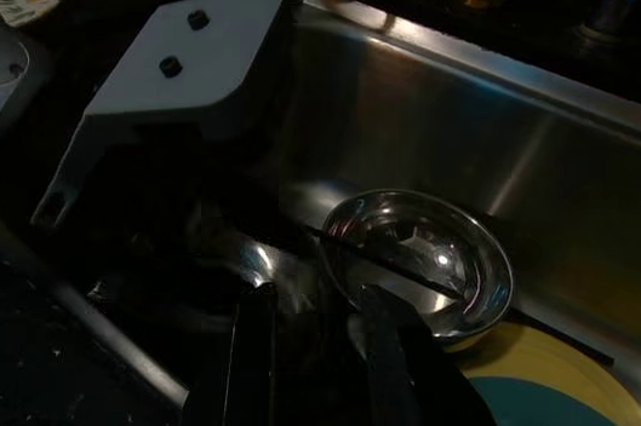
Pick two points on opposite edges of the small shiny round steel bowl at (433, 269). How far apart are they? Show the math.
Physical size ≈ 16.8 cm
Edges: (326, 222), (509, 303)
Apparent size = sqrt((509 - 326)^2 + (303 - 222)^2) = 200 px
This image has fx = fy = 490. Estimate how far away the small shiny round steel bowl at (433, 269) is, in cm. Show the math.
Distance = focal length * physical size / apparent size = 490 * 16.8 / 200 = 41.2 cm
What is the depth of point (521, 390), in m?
0.362
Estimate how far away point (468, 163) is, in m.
0.450
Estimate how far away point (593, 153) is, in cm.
38.1
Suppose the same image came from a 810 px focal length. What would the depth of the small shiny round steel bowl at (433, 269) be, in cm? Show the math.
Distance = focal length * physical size / apparent size = 810 * 16.8 / 200 = 68.0 cm
